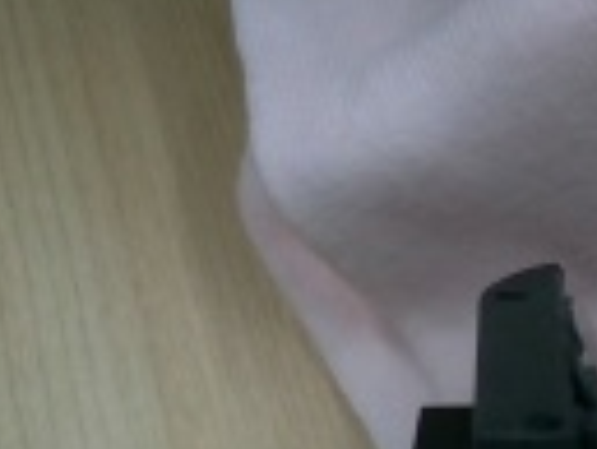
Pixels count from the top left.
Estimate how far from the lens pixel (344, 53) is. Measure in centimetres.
9.6 centimetres
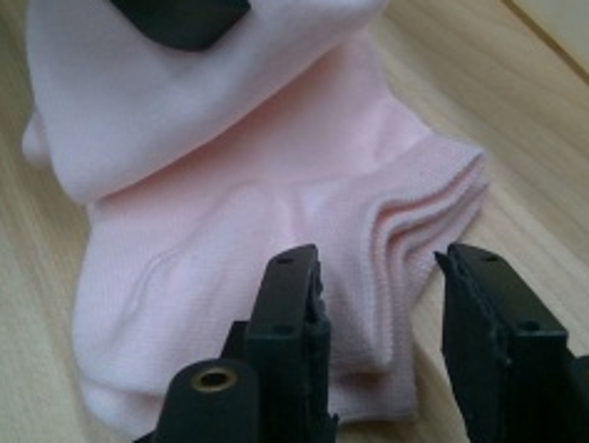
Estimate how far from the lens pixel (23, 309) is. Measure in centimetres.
13.1 centimetres
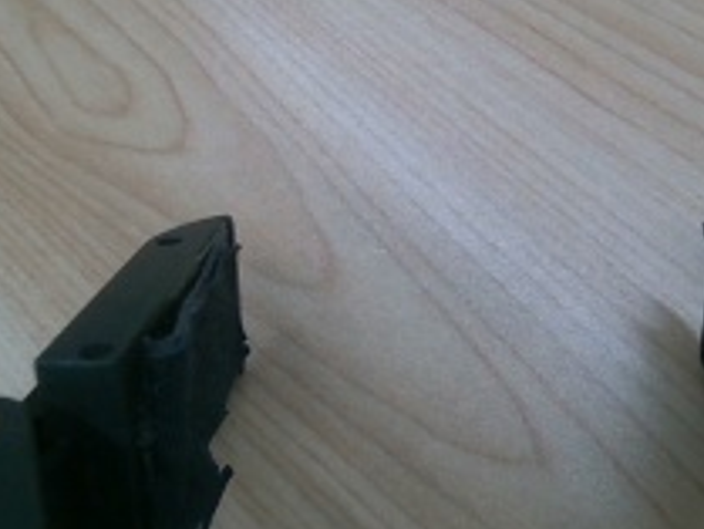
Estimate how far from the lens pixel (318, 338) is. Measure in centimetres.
10.9 centimetres
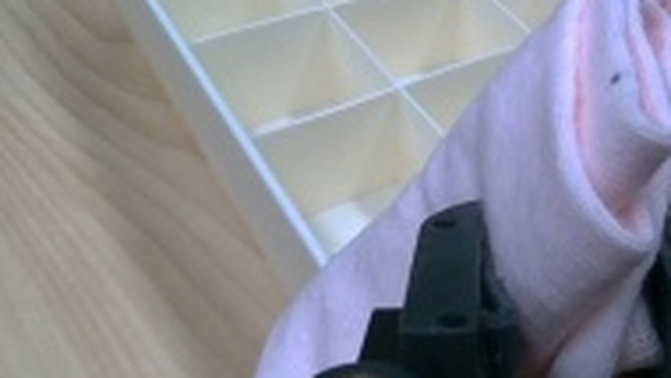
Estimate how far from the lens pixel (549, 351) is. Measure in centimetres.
8.4 centimetres
